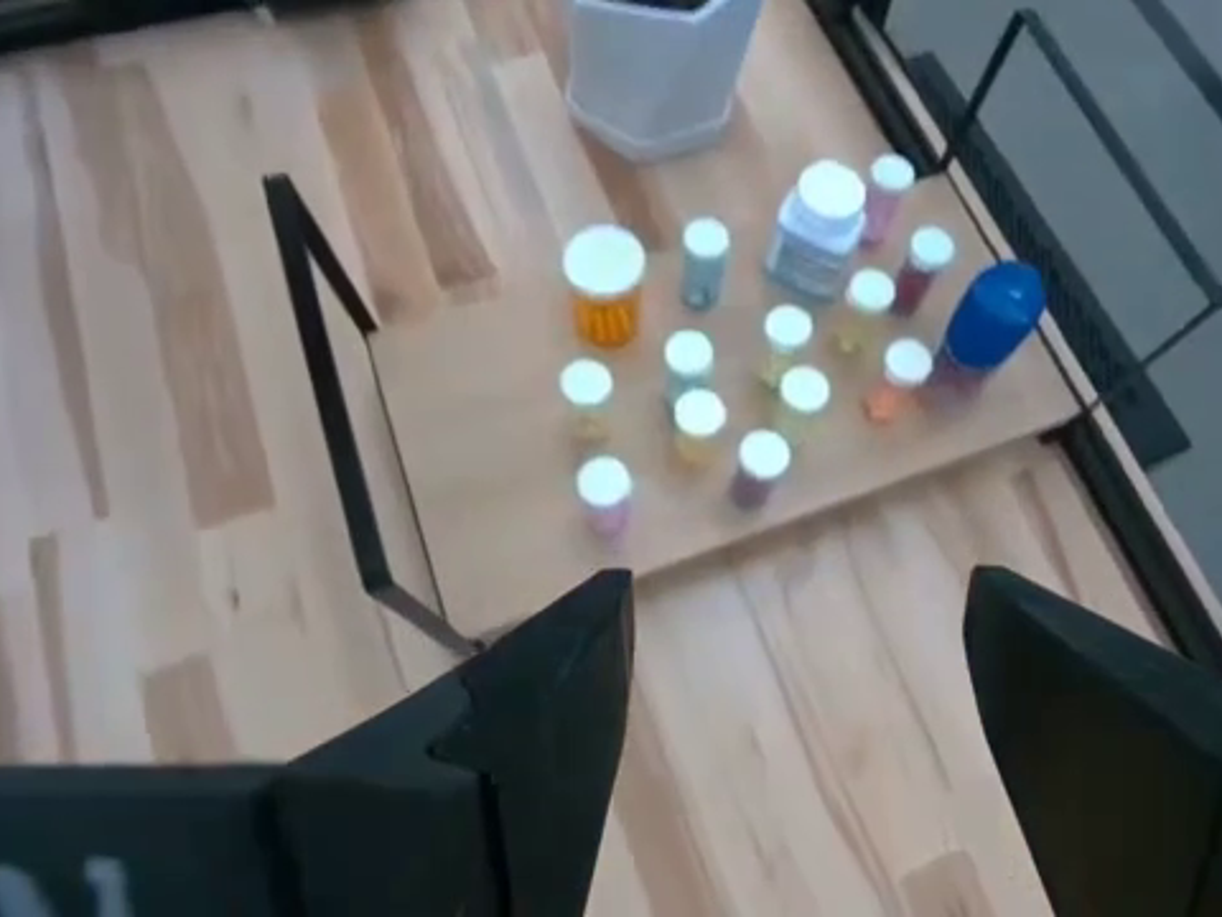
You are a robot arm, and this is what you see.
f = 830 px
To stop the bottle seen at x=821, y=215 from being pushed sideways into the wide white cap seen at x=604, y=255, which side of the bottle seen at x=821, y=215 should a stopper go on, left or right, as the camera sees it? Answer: Left.
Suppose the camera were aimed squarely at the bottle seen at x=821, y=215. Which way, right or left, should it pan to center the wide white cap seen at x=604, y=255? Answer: Left.
